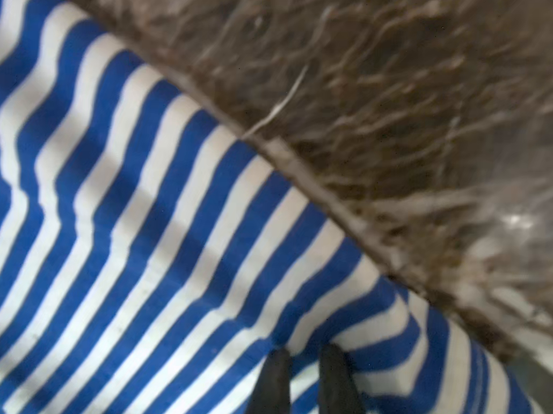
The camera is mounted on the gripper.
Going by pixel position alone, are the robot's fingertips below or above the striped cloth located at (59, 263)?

The robot's fingertips appear below the striped cloth located at (59, 263) in the image.

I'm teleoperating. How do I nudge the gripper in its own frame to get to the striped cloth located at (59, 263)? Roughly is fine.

Move 68 mm to the left, 20 mm up and 14 mm forward.

